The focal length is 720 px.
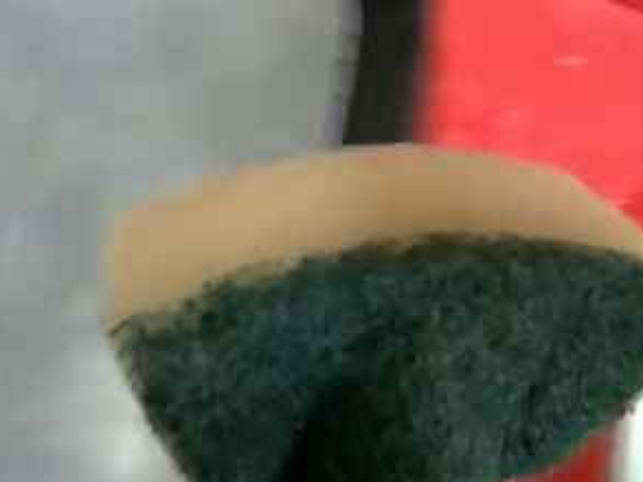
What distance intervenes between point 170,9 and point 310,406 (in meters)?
0.13

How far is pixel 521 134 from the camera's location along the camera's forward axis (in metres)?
0.21

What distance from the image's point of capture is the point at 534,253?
70 millimetres

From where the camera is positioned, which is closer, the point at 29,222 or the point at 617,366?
the point at 617,366

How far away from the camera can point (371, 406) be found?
0.07 metres

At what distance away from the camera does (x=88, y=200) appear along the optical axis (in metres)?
0.18

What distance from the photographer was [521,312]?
0.07 meters

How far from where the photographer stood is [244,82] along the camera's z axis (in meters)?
0.18

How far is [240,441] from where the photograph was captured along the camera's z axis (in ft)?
0.23

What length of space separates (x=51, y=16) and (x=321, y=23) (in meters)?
0.06

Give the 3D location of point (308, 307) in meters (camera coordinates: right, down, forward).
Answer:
(-0.001, 0.006, 0.066)

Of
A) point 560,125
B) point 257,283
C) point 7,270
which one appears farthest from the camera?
point 560,125

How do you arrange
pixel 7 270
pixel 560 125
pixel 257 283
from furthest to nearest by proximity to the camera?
pixel 560 125, pixel 7 270, pixel 257 283

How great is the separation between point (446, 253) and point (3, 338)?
0.14 m

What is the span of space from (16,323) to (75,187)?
34 mm

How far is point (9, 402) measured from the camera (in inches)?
6.90

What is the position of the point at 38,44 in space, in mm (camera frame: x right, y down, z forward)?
(-63, -45, 172)

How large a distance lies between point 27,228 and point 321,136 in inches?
2.91

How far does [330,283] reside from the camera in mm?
66

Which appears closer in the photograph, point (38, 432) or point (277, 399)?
point (277, 399)

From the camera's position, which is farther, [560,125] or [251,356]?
[560,125]

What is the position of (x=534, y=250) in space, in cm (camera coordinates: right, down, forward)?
(2.1, 0.1, 7.0)
